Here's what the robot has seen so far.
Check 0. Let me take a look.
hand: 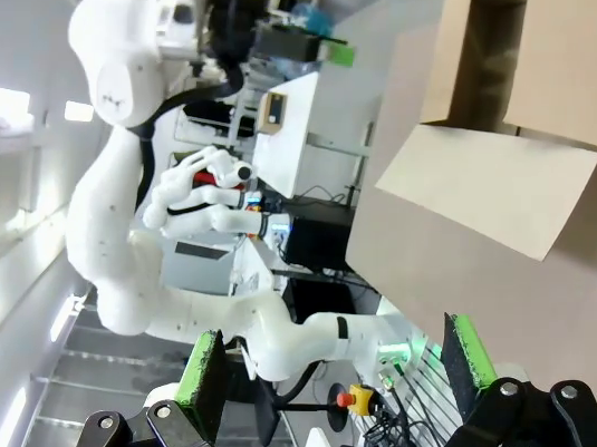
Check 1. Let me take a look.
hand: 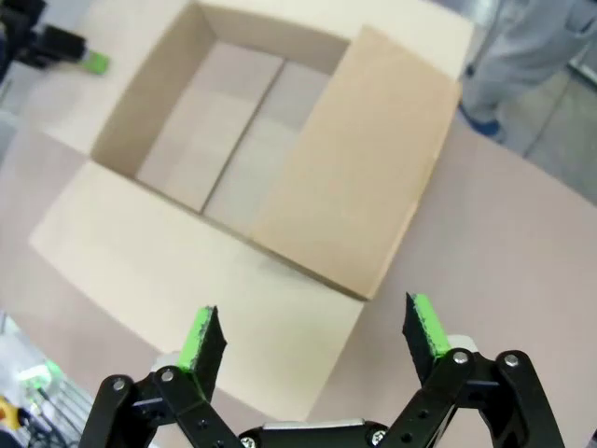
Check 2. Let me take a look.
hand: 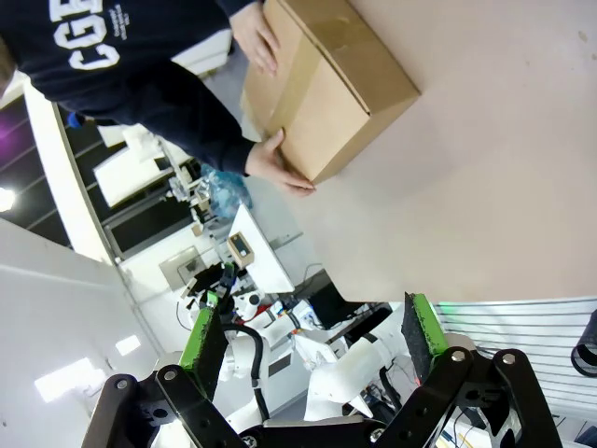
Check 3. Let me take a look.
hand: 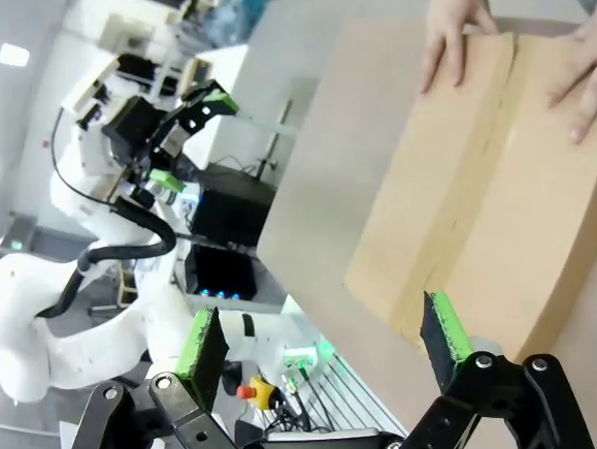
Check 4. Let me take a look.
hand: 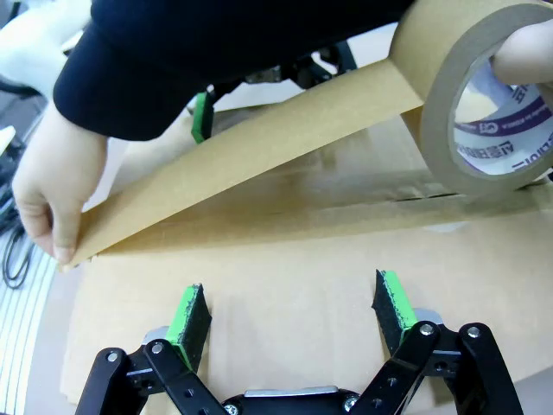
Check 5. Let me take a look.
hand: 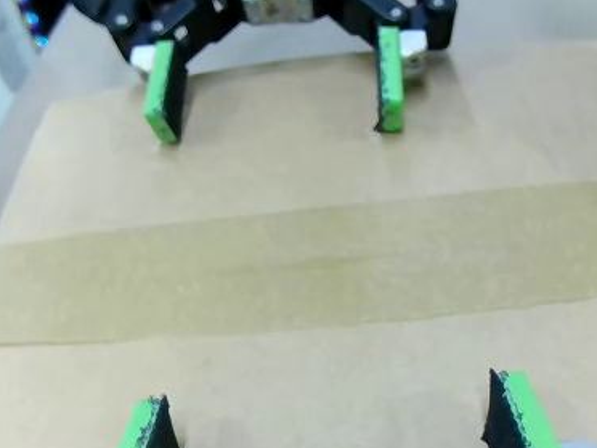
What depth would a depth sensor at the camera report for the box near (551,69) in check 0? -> 0.33 m
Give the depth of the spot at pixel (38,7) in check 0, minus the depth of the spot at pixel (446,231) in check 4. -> 2.12 m
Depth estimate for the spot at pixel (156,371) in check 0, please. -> 3.98 m
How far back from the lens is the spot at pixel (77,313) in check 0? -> 4.39 m
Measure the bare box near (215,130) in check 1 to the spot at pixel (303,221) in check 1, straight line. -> 0.23 m
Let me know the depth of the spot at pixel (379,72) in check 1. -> 0.28 m
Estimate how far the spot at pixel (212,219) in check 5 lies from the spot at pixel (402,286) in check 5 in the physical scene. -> 0.07 m
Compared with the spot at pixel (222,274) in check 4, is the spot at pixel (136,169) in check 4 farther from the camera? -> Yes
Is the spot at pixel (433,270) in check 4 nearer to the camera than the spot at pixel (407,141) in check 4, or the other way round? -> The spot at pixel (433,270) in check 4
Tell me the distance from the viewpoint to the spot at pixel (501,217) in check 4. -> 0.28 m
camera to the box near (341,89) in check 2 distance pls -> 0.42 m
